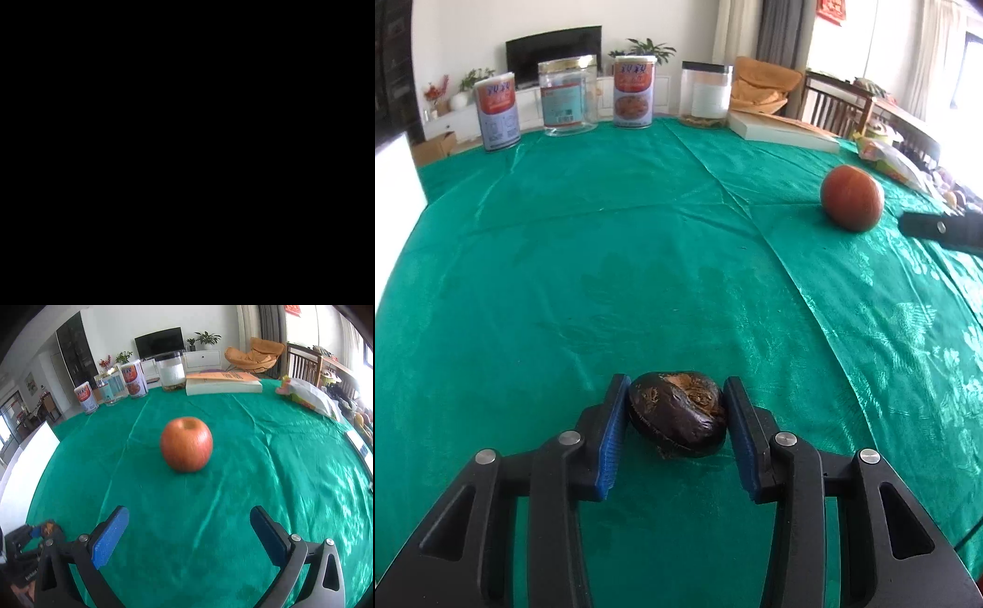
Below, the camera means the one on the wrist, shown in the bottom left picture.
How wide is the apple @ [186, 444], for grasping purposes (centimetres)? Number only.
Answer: 6.0
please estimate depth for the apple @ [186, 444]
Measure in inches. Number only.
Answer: 5.8
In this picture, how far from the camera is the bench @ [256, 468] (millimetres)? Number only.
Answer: 168
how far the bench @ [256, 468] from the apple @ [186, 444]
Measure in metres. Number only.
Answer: 0.095
